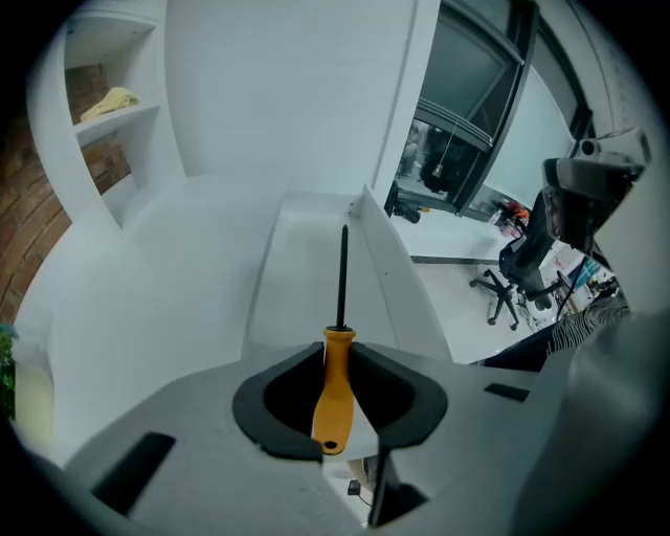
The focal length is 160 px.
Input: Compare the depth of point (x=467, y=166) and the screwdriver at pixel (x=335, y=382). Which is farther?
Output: Point (x=467, y=166).
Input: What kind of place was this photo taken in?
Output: It was taken indoors, in a room with white furniture, large windows and an office chair.
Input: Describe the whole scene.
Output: Black gripper fingers hold a yellow-orange handled screwdriver upright, with a long white tray-like surface behind it. On the left are white shelves with a yellow cloth and a brick pattern behind them. On the right are dark-framed windows, a black office chair and part of a person in striped clothing.
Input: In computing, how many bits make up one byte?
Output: Eight bits
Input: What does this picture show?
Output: A gripper holds a screwdriver with an orange-yellow handle in front of white furniture in a bright room.
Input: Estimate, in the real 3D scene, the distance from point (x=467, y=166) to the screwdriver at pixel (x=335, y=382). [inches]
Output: They're about 68 inches apart.
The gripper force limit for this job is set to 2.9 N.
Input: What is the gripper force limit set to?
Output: The gripper force limit is set to 2.9 N.
